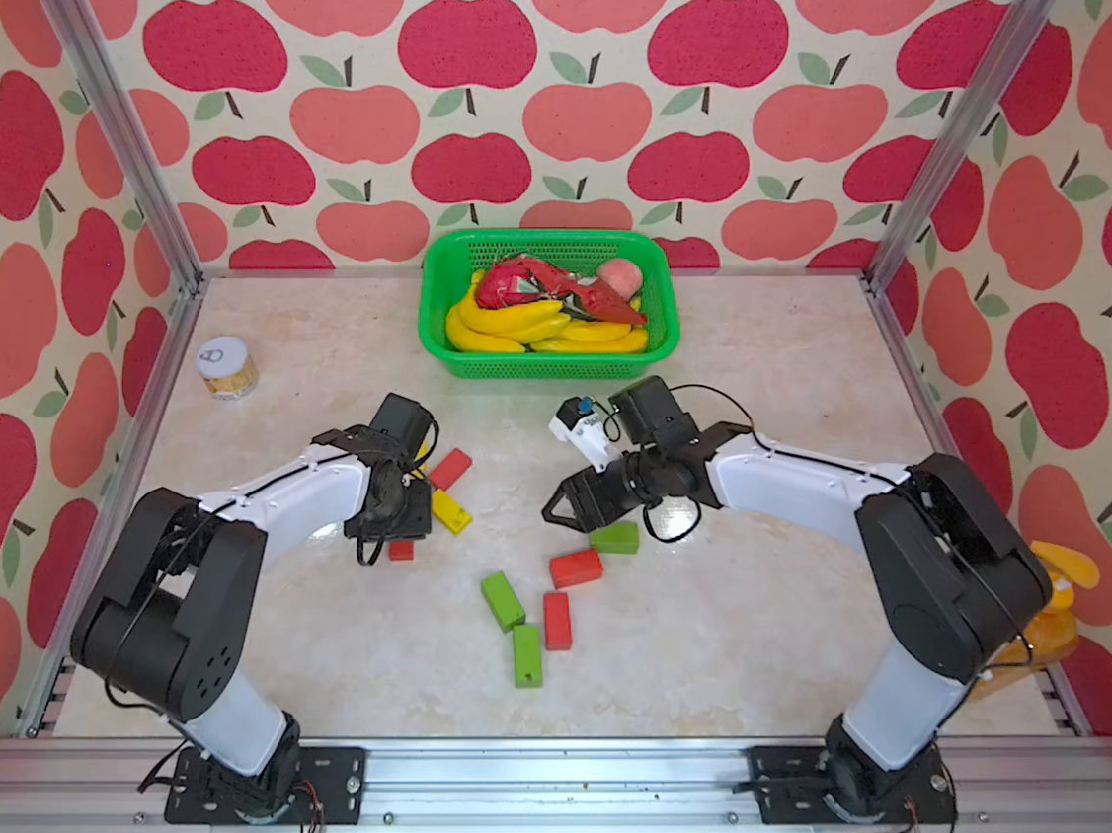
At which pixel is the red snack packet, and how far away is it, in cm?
(509, 282), 110.4 cm
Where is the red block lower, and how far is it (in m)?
(557, 606), 0.863 m
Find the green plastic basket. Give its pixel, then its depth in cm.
(449, 258), 115.3 cm
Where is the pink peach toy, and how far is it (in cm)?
(626, 275), 113.5 cm
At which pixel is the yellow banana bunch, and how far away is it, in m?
(548, 328), 1.049 m
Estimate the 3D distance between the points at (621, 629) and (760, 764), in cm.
19.4
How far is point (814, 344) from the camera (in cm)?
114.7
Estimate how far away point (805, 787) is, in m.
0.739
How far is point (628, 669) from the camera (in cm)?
83.4
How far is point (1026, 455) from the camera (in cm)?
92.7
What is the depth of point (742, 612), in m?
0.871
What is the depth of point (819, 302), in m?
1.201
